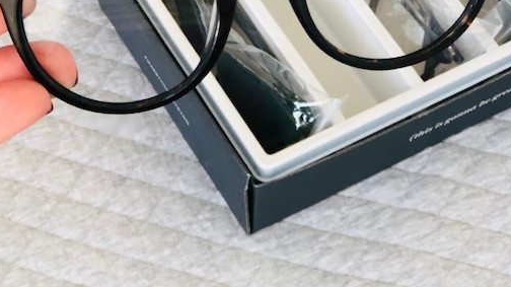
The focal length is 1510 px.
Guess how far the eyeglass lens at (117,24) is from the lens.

around 16.8in

